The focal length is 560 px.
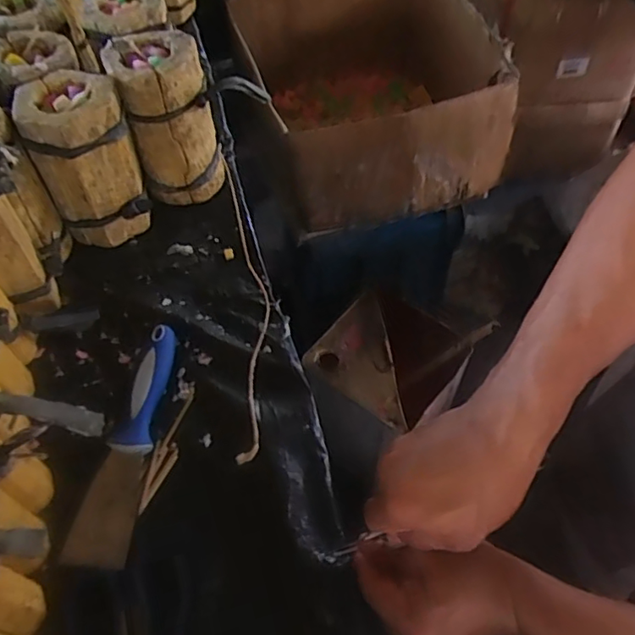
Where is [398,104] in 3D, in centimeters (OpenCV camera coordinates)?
(15.7, -41.4, 109.4)

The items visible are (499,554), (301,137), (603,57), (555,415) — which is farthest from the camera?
(603,57)

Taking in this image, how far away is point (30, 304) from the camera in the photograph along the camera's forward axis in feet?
1.743

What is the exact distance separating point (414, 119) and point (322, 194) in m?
0.169

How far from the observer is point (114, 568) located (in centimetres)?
41.8

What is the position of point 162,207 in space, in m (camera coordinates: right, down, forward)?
(-0.177, -0.126, 0.644)

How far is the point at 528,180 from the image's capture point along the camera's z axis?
1.678 meters

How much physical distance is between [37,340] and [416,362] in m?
0.702

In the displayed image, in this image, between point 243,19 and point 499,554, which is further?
point 243,19

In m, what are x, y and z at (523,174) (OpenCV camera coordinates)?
(0.609, -0.422, 1.664)

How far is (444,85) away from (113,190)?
74.7 centimetres

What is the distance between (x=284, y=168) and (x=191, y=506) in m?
1.297

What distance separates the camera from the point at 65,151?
0.510 meters

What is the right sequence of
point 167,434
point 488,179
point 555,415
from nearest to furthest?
point 555,415
point 167,434
point 488,179

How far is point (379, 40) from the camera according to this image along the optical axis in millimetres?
1036

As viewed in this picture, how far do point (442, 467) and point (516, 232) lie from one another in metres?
1.458

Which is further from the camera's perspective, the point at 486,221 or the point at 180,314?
the point at 486,221

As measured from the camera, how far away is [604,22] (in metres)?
1.382

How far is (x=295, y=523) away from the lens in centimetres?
43.7

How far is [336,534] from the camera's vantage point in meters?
0.439

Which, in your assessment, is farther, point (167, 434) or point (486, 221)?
point (486, 221)

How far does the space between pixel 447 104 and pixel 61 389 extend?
0.612 metres

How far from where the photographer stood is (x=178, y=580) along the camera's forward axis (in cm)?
41.5
